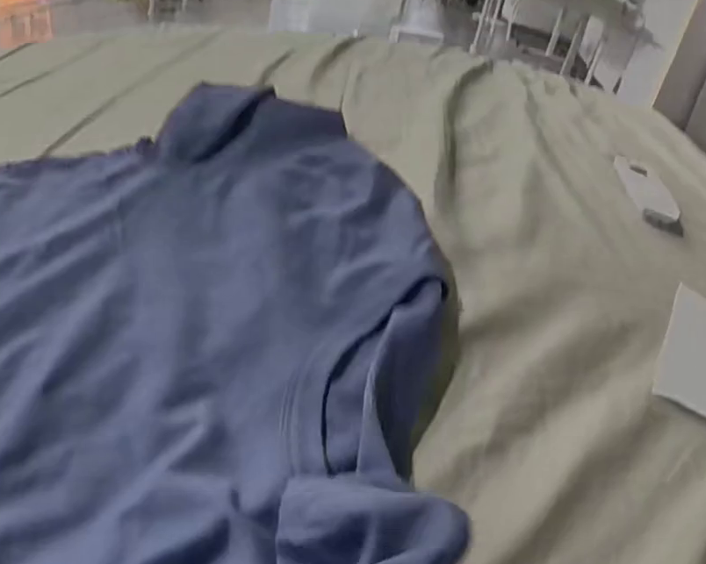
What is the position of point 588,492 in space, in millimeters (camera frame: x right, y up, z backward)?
(108, -90, -194)

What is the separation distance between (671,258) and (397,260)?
0.274 metres

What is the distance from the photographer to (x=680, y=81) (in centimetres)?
82.5

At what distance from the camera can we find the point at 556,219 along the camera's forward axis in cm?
39.4

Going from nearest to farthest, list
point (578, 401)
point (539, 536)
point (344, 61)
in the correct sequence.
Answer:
point (539, 536) < point (578, 401) < point (344, 61)

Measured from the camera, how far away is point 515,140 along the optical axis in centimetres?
52.4

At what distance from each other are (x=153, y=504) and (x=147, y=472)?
0.019 metres

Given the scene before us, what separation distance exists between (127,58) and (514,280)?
2.198ft

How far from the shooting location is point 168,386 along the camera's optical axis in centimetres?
21.4

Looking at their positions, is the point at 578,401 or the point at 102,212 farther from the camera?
the point at 102,212

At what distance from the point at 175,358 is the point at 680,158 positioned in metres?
0.754

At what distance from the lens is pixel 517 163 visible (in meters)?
0.471

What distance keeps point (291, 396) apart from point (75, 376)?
0.105m

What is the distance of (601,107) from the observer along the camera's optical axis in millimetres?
790

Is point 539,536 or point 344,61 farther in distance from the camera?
point 344,61

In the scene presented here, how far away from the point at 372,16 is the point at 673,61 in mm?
3936

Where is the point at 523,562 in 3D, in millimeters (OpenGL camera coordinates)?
(67, -107, -164)

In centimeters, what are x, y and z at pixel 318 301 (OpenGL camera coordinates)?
(-1.8, -1.0, -26.6)

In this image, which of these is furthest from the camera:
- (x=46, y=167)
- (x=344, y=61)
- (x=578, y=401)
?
(x=344, y=61)

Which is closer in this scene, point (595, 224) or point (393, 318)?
point (393, 318)

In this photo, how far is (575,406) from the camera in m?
0.235

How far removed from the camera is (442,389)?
0.233 metres

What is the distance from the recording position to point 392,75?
0.666 metres
